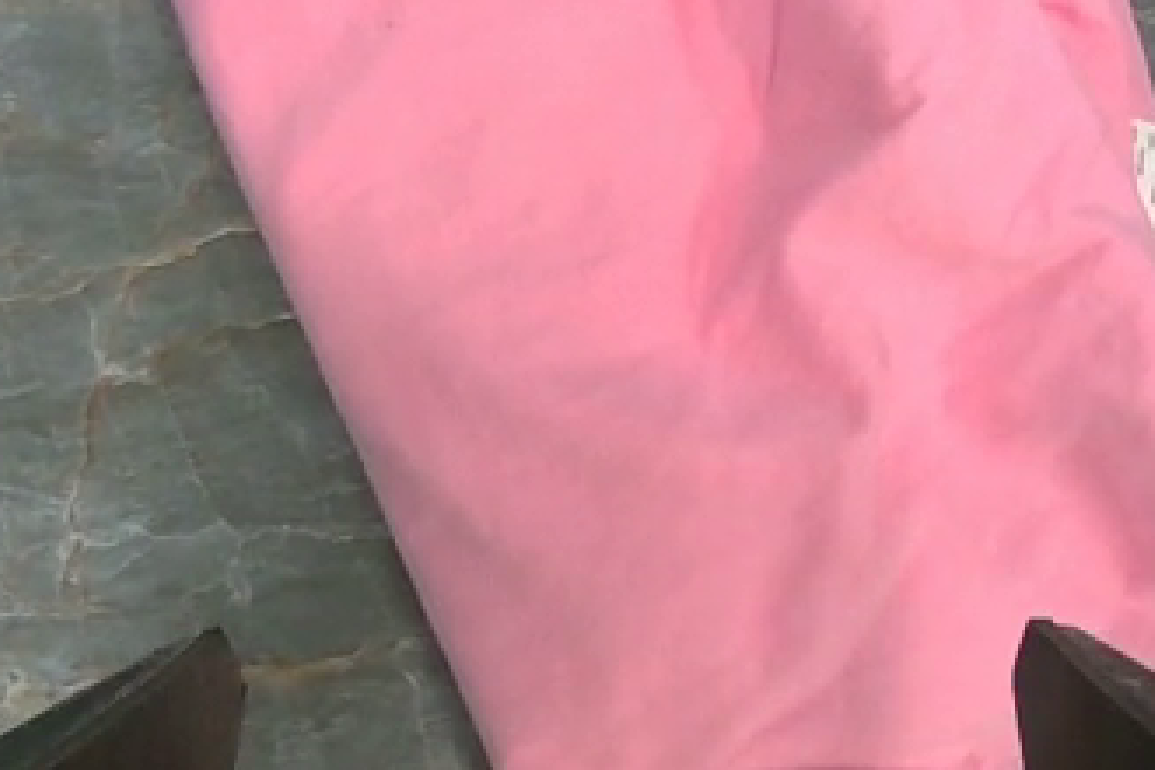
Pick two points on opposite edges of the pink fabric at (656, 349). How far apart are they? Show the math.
Physical span ≈ 18.1 cm
Opposite edges: (369, 461), (1129, 166)
Apparent span = √((1129 - 369)² + (461 - 166)²) = 815 px
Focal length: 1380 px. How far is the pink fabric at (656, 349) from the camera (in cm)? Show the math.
Depth = focal length × physical span / apparent span = 1380 × 18.1 / 815 = 30.6 cm
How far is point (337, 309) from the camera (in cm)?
27.2
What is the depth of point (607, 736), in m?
0.278
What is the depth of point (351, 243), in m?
0.272
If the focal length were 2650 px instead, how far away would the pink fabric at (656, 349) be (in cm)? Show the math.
Depth = focal length × physical span / apparent span = 2650 × 18.1 / 815 = 58.9 cm
